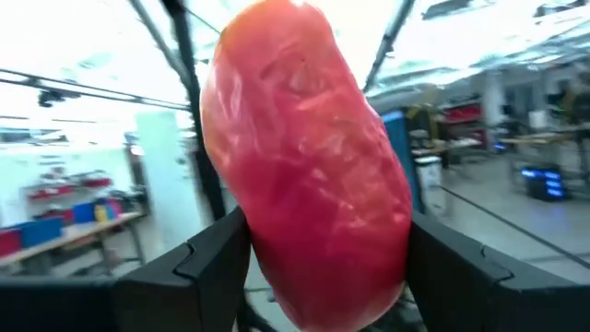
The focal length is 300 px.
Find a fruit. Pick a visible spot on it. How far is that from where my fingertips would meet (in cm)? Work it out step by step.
Where the fingertips would meet: at (325, 218), depth ≈ 10.9 cm
Fruit: at (309, 166), depth ≈ 8.0 cm
Ahead = object depth - fingertip depth = 8.0 - 10.9 = -2.9 cm
Right of the fingertips ≈ -0.7 cm
Down from the fingertips ≈ -1.9 cm
Total distance = √(ahead² + right² + down²) = √((-2.9)² + (-0.7)² + (-1.9)²) = 3.5 cm
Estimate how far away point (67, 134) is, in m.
3.571
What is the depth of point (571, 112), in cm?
396.1
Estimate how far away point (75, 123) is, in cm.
363.2
